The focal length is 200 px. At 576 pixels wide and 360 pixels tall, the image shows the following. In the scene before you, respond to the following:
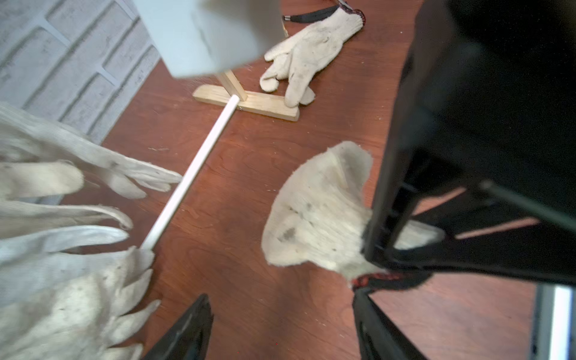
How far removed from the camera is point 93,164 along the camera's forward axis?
0.24 m

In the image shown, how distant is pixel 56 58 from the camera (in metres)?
0.39

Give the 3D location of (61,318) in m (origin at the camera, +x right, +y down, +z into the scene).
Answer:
(-0.196, 0.110, 0.178)

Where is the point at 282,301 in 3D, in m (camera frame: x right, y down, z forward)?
(-0.001, 0.122, 0.228)

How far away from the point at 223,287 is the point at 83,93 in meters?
0.50

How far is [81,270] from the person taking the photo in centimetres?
20.0

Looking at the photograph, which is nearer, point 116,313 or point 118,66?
point 116,313

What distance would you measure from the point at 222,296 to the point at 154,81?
474 millimetres

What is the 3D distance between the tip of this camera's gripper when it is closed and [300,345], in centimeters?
15.5

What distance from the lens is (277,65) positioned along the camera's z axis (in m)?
0.35

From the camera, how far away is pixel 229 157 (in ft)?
1.06

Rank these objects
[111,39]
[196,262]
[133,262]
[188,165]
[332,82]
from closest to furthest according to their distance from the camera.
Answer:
[133,262]
[196,262]
[332,82]
[188,165]
[111,39]

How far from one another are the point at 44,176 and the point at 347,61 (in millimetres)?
396

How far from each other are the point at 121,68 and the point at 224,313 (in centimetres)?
56.0

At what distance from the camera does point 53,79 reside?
1.287 feet

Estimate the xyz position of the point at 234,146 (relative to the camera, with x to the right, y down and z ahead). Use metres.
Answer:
(-0.079, -0.060, 0.326)

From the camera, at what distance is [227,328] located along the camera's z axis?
0.772 feet

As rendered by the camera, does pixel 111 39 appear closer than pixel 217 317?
No

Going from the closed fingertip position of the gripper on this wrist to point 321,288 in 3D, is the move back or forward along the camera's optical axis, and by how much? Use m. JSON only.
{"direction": "forward", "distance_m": 0.125}

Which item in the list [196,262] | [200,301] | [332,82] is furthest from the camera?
[332,82]

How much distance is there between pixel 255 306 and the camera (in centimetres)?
23.4

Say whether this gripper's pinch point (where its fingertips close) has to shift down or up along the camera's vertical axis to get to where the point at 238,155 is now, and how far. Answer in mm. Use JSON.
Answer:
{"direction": "up", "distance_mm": 95}

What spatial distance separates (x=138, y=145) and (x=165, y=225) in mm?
194

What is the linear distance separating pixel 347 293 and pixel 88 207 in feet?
0.94

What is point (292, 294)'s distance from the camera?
0.745ft

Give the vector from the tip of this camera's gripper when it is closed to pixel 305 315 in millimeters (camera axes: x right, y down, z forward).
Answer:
(23, 79, 121)
